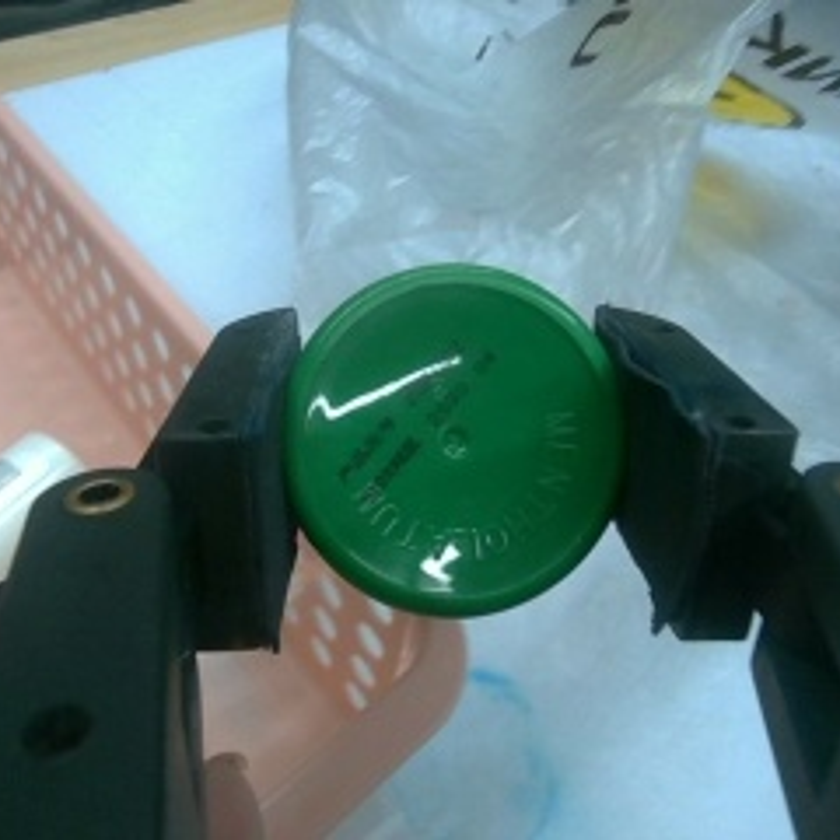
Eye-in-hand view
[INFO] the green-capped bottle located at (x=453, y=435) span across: 4 centimetres.
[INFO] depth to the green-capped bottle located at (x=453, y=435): 8 centimetres.
